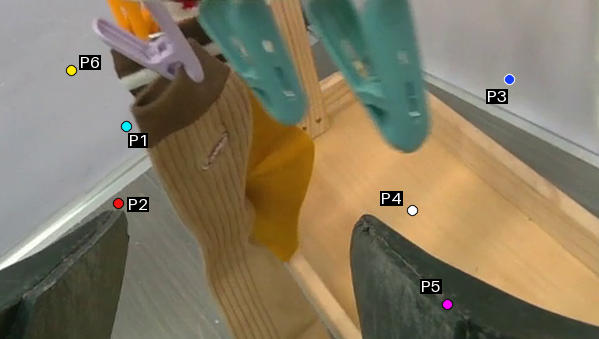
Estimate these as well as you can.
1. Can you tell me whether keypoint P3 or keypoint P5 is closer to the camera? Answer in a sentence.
Of keypoint P3 and keypoint P5, the one in front from the camera's view is keypoint P5.
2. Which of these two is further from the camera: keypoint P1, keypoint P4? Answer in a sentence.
Of keypoint P1 and keypoint P4, the one with the larger depth is keypoint P1.
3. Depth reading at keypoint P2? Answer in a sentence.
From where the picture was taken, keypoint P2 is about 0.677 meters away.
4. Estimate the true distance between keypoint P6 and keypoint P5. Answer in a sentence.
The estimated distance from keypoint P5 to keypoint P6 is 0.658 meters.
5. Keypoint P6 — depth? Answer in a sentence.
The range from the camera to keypoint P6 is 0.649 meters.
